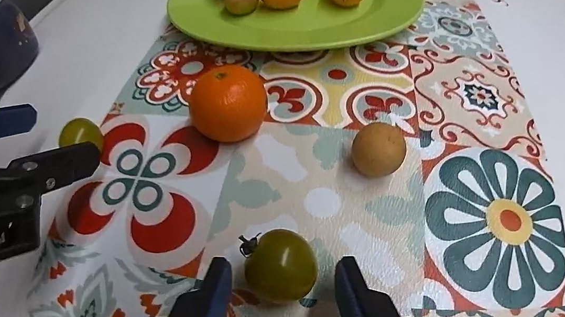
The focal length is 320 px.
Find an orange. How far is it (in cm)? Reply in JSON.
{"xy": [227, 102], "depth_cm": 14.7}
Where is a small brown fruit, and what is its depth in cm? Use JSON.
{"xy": [378, 147], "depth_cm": 13.7}
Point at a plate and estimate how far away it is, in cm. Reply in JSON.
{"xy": [317, 24], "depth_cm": 21.8}
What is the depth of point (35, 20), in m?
0.321
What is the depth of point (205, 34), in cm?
19.5
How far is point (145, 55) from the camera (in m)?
0.224
